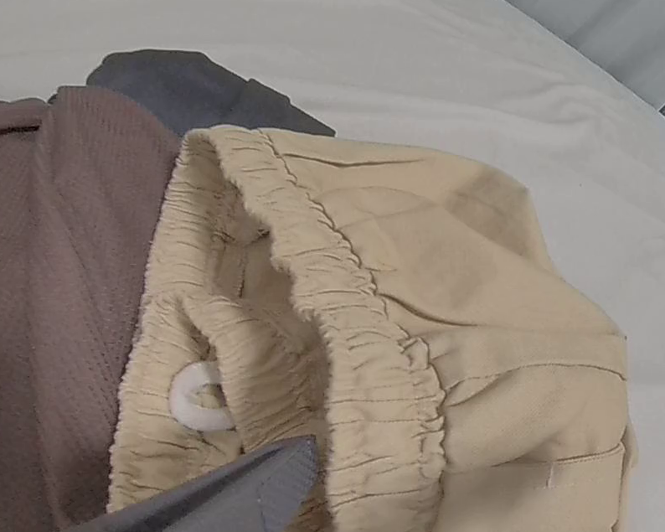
depth of the spot at x=466, y=488
a) 4.9 cm
b) 2.3 cm
c) 10.6 cm
Answer:
c
Which is farther away in this picture, the spot at x=621, y=20 or the spot at x=236, y=442?
a) the spot at x=621, y=20
b) the spot at x=236, y=442
Answer:
a
The spot at x=438, y=372 vs the spot at x=614, y=196: is the first one nearer the camera?
a) Yes
b) No
Answer:
a
Find the depth of the spot at x=137, y=108.
a) 20.6 cm
b) 13.1 cm
Answer:
a
I want to know how far the spot at x=373, y=116 is from the camera.
a) 36.8 cm
b) 76.9 cm
c) 53.2 cm
Answer:
a
